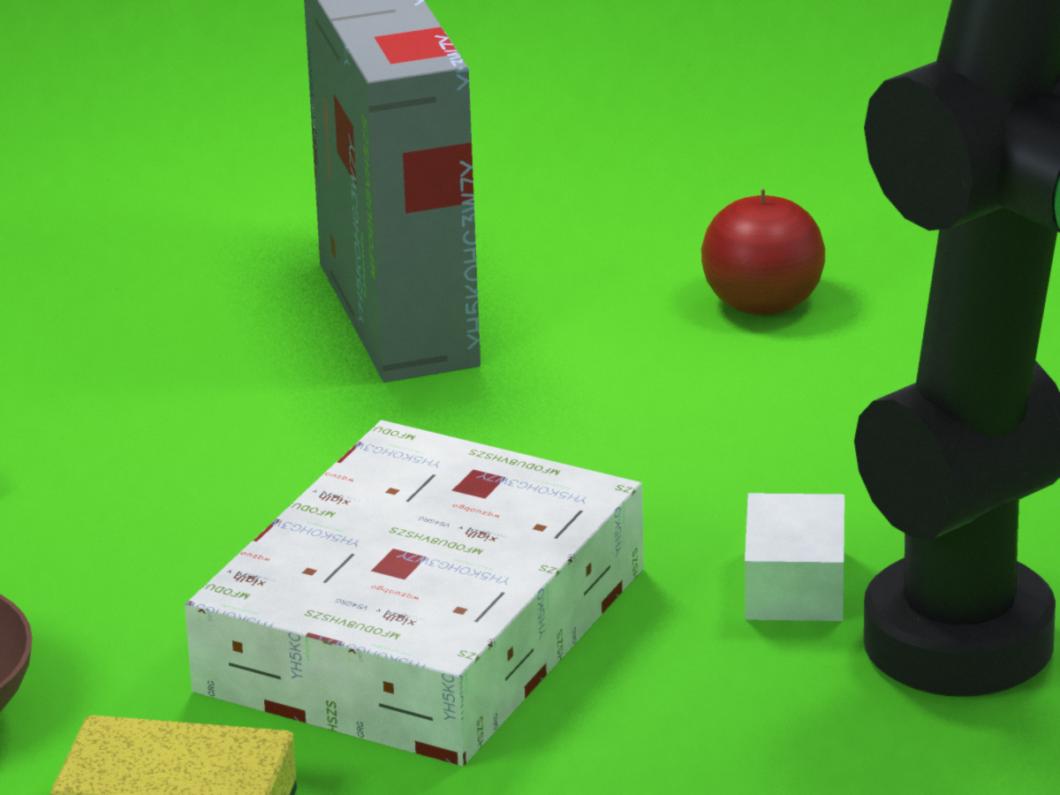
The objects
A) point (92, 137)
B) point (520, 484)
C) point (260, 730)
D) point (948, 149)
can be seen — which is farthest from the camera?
point (92, 137)

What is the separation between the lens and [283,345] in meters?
2.720

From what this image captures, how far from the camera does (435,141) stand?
260.3 cm

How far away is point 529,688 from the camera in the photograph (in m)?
2.365

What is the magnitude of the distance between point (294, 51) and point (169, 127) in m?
0.145

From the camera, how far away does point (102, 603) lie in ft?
8.075

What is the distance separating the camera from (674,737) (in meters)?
2.327

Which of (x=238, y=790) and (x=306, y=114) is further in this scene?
(x=306, y=114)

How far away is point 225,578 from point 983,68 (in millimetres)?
536

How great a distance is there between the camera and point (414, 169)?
2.608m

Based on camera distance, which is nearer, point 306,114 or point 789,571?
point 789,571

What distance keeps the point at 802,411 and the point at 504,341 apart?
20.8 cm

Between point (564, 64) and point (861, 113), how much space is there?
0.226m

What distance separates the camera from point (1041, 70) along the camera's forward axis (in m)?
2.120

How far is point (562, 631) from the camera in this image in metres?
2.389

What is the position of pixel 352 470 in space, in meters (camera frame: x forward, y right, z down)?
(2.467, -0.103, 0.042)

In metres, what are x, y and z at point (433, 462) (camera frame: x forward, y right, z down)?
(2.473, -0.056, 0.038)
